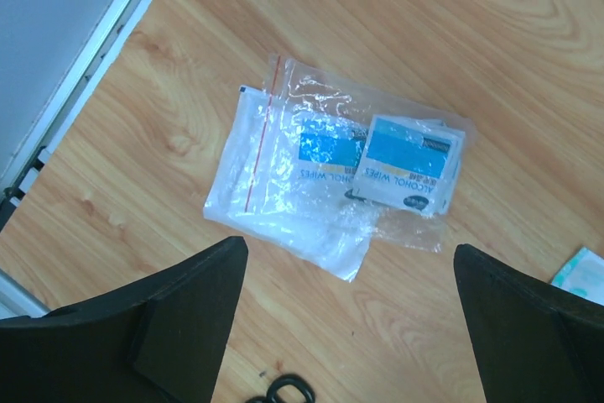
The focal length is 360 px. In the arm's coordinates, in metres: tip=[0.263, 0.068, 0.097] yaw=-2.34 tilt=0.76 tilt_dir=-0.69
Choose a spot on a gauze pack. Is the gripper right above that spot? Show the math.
Gauze pack: pixel (589, 277)
Spot straight below the gripper: (360, 219)
Gap right in the image ≈ 0.147 m
Gap up in the image ≈ -0.033 m
Image right, in the arm's axes = (cos(yaw), sin(yaw)) = (cos(-2.34), sin(-2.34)) = (-0.696, -0.718)
Image up, in the arm's axes = (-sin(yaw), cos(yaw)) = (0.718, -0.696)
Move = gap right * image right + gap up * image up = 0.147 * (-0.696, -0.718) + (-0.033) * (0.718, -0.696) = (-0.126, -0.083) m
Goal = tip + move = (0.263, 0.068) + (-0.126, -0.083) = (0.137, -0.015) m
Distance to move = sqrt((-0.126)^2 + (-0.083)^2) = 0.151 m
Lined up (within 0.02 m)? 0.151 >= 0.02, so no
